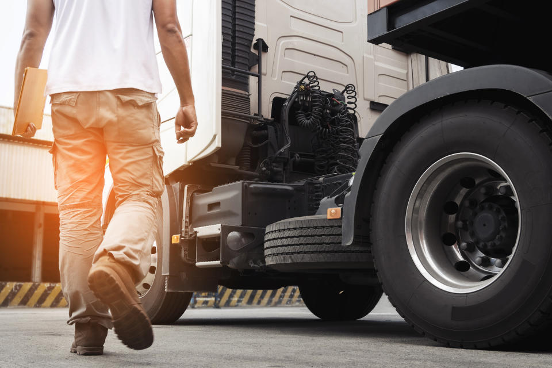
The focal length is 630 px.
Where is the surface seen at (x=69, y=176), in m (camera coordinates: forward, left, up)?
(2.54, 0.83, 0.03)

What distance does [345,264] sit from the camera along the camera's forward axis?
3.24 m

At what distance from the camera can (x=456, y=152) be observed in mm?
2717

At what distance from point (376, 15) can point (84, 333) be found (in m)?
1.98

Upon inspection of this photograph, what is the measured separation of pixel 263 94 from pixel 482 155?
2344mm

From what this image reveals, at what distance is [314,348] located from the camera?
2.85 m

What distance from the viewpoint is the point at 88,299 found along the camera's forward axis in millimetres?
2477

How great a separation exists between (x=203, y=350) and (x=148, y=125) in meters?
0.98

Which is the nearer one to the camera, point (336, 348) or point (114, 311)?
point (114, 311)

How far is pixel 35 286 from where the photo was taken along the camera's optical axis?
14734 millimetres

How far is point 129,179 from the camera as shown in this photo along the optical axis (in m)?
2.52

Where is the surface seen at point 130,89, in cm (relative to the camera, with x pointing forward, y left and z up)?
(255, 59, 38)

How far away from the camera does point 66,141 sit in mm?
2541

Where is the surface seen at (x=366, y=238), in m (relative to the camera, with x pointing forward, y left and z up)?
(3.13, -0.45, -0.27)

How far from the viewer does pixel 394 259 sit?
290cm

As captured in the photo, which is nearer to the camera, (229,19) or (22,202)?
(229,19)

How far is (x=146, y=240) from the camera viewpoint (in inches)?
96.1

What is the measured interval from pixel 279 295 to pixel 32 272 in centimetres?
879

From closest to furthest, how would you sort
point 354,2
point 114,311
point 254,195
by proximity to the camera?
point 114,311
point 254,195
point 354,2

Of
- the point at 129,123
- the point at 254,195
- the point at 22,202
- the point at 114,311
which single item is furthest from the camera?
the point at 22,202

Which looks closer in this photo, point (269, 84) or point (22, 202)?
point (269, 84)

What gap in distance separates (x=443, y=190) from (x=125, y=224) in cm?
140

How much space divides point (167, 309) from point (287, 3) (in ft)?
8.45
